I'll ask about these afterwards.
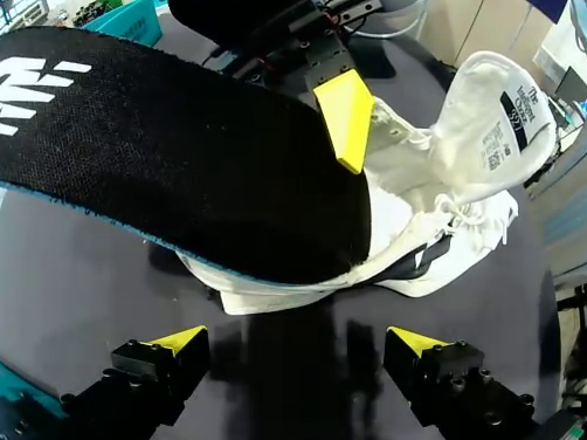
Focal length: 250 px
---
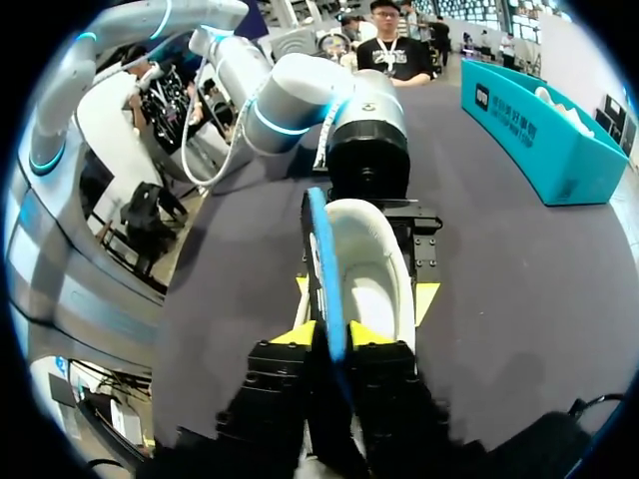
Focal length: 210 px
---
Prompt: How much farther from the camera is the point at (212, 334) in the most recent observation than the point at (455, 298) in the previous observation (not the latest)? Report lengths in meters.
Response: 0.035

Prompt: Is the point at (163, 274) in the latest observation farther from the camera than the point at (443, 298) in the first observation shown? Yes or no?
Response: yes

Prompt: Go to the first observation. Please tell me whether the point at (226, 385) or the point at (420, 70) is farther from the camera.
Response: point at (420, 70)

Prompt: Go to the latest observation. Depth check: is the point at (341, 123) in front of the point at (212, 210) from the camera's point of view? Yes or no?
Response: yes

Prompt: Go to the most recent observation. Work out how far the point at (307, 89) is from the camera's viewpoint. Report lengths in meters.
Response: 0.207

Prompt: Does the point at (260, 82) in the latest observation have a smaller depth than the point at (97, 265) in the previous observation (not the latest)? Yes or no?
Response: no

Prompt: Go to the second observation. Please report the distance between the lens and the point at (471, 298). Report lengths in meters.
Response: 0.174

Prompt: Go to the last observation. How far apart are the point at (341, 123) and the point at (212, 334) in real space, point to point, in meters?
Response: 0.311

